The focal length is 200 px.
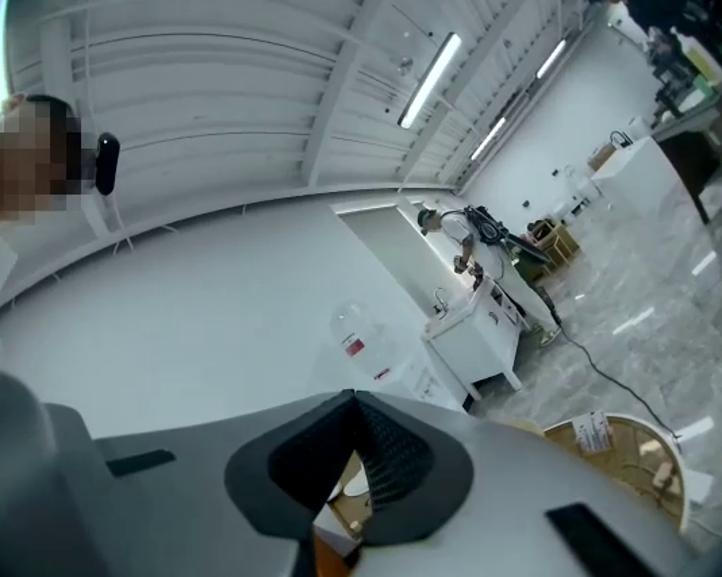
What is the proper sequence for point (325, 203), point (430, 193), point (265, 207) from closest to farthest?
1. point (265, 207)
2. point (325, 203)
3. point (430, 193)

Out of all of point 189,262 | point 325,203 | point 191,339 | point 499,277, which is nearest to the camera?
point 191,339

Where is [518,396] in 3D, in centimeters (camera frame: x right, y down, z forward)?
(121.2, 81.3, 122.6)

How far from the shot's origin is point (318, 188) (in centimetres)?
222.3

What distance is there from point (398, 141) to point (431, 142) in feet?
2.214

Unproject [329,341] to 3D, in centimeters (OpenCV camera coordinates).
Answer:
(-22.7, 37.7, 141.9)

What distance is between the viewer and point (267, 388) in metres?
1.078

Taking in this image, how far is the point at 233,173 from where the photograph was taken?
1568mm

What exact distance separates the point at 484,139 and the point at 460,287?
3.692 meters

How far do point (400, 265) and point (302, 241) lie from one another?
1.296 m

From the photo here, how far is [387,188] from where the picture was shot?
3.493 metres

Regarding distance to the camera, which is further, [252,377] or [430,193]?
[430,193]

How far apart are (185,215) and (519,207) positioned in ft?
21.449

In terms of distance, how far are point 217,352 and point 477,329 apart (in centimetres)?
182.1

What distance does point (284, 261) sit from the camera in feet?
5.451

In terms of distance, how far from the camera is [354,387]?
1.293 m

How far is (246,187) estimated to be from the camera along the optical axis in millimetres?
1733

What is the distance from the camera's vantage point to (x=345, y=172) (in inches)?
102.92

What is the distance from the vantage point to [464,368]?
160.7 cm

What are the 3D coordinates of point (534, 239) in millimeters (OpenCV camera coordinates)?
(2966, -854, 2866)

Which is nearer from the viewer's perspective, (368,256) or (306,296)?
(306,296)

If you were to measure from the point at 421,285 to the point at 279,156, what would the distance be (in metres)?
2.166

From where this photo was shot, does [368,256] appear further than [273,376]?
Yes
